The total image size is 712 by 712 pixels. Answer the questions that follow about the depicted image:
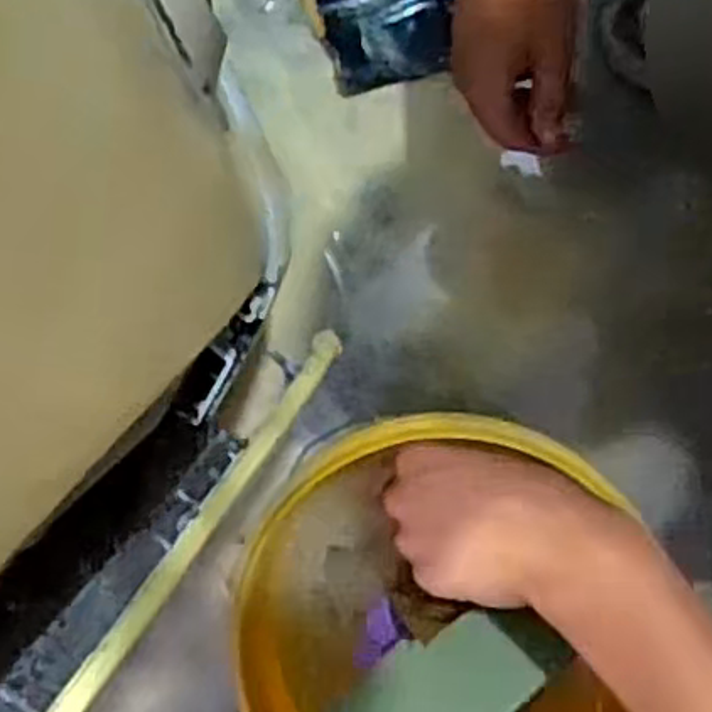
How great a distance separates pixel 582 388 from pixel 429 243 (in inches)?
6.72

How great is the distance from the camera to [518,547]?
1.634 ft

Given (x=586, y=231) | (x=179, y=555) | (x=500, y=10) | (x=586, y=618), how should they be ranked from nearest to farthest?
(x=179, y=555), (x=586, y=618), (x=500, y=10), (x=586, y=231)

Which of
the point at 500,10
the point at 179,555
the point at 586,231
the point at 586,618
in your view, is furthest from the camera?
the point at 586,231

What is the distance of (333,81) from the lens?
87.4cm

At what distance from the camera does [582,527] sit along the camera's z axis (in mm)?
482

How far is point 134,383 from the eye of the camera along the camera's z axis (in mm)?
375

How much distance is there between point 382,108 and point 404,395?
0.242 m

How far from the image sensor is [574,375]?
0.860 m

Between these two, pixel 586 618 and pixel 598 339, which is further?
pixel 598 339

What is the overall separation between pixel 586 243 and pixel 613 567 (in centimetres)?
41.4

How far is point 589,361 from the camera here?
0.855m

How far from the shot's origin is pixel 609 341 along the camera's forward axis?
0.846 metres

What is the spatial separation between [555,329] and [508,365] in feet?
0.157

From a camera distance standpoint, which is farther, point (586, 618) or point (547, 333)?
point (547, 333)

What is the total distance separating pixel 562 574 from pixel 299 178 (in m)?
0.488

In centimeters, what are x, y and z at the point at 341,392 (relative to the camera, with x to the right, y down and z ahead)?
(-1.3, 3.0, 88.2)

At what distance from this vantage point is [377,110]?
34.42 inches

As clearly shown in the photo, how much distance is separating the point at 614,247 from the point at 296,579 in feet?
1.163

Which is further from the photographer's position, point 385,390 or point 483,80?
point 385,390

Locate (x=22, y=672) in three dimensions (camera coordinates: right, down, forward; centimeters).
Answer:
(-12.8, 12.2, 39.6)

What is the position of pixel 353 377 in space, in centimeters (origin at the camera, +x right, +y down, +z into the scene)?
(-0.3, 1.7, 88.1)

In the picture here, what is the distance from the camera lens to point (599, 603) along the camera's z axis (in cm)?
47.1
